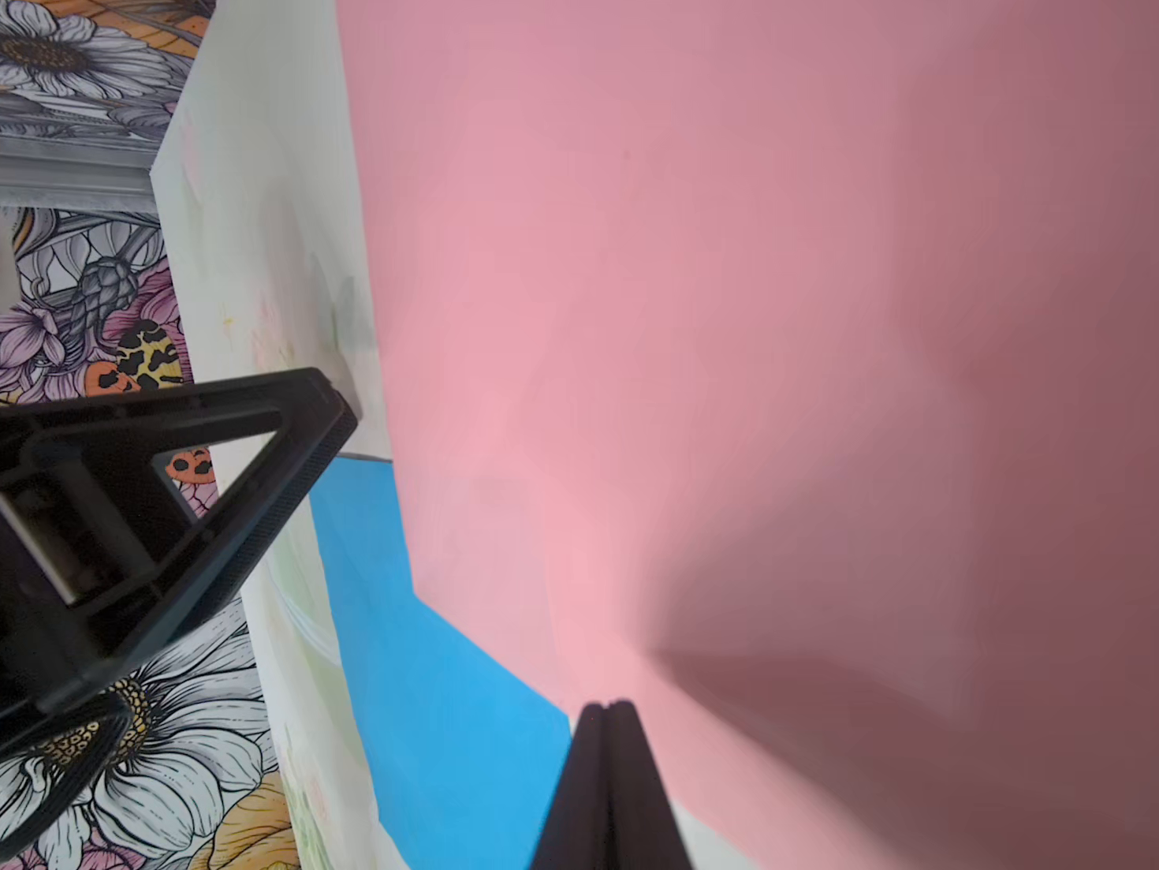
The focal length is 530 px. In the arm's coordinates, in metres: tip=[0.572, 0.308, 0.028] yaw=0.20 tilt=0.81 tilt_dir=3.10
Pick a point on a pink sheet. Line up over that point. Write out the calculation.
Pink sheet: pixel (870, 240)
Where the gripper would land: (651, 686)
Error right in the picture ~ 0.029 m
Error up in the picture ~ 0.077 m
Picture right, in the arm's axes = (cos(yaw), sin(yaw)) = (cos(0.20), sin(0.20)) = (0.980, 0.199)
Picture up, in the arm's axes = (-sin(yaw), cos(yaw)) = (-0.199, 0.980)
Move = error right * picture right + error up * picture up = 0.029 * (0.980, 0.199) + 0.077 * (-0.199, 0.980) = (0.013, 0.081) m
Target = tip + move = (0.572, 0.308) + (0.013, 0.081) = (0.585, 0.389) m
Length of the move = sqrt(0.013**2 + 0.081**2) = 0.082 m
Lined up to begin with (within 0.02 m)? 0.082 >= 0.02, so no
